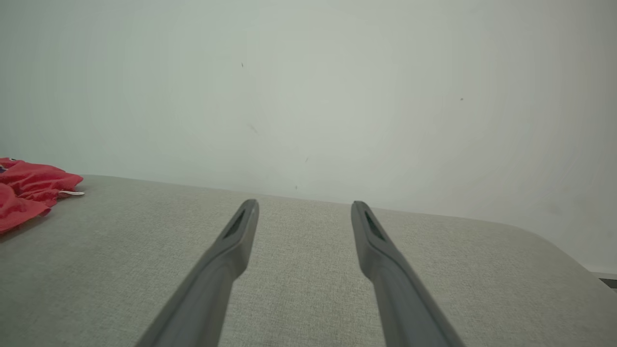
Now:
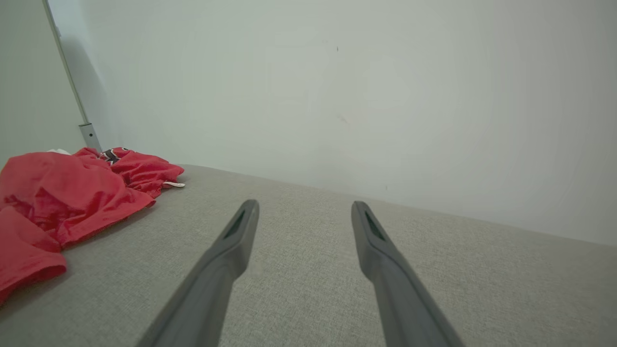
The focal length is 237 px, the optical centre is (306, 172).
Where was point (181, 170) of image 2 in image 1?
[80, 179]
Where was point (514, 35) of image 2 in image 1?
[375, 63]
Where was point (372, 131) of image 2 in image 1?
[278, 138]
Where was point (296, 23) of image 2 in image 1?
[203, 40]
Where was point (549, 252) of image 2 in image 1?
[390, 219]
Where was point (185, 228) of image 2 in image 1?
[84, 230]
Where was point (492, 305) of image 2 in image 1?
[337, 255]
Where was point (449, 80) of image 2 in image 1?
[334, 96]
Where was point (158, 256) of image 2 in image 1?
[54, 256]
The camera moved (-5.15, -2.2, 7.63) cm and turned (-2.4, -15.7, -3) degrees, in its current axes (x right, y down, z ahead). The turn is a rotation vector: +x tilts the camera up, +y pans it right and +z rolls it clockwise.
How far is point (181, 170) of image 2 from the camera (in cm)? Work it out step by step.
Match in image 1: (80, 179)
Lens distortion: too large to triangulate
Depth: about 42.6 cm
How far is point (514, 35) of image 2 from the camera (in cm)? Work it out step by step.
Match in image 1: (375, 63)
Lens distortion: too large to triangulate
Depth: about 40.9 cm
